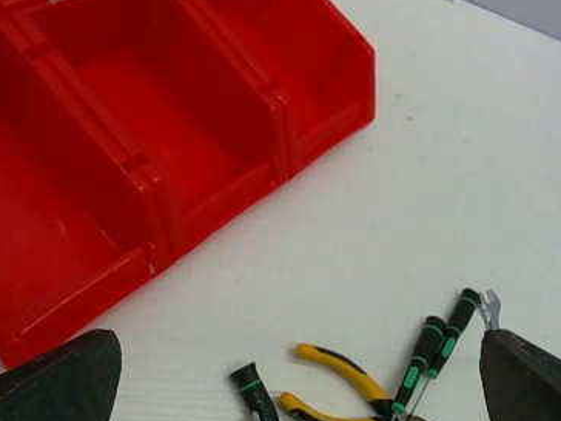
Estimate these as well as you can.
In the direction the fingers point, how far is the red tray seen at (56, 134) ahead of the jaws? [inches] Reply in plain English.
The red tray seen at (56, 134) lies ahead of the gripper tips, along the gripper axis, by 8.7 inches.
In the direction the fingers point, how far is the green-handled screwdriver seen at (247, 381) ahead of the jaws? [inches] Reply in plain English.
The green-handled screwdriver seen at (247, 381) lies ahead of the gripper tips, along the gripper axis, by 4.8 inches.
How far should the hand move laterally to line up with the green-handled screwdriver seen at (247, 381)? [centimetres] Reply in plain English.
The lateral shift required before the jaws line up with the green-handled screwdriver seen at (247, 381) is 4.4 centimetres left.
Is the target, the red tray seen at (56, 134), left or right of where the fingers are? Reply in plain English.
To line up with the red tray seen at (56, 134), the gripper must shift left.
